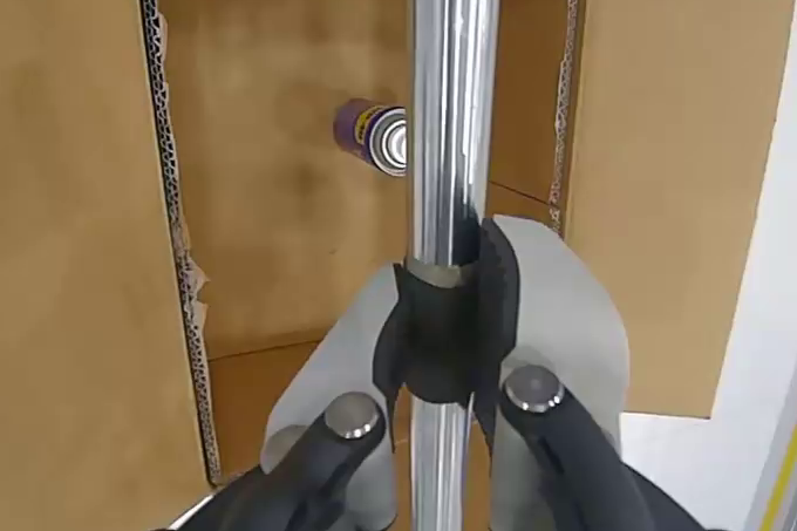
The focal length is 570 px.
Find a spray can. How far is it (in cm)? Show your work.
Position in the image: (370, 131)
Edge pixels: (366, 161), (378, 103)
Size in the image = √((378 − 366)² + (161 − 103)²) = 59 px
Real size ≈ 4.1 cm
Distance from the camera = focal length × real size ÷ size in the image = 570 × 4.1 ÷ 59 = 39.6 cm
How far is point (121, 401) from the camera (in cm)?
25.7
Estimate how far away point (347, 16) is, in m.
0.421
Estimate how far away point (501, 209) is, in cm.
43.4
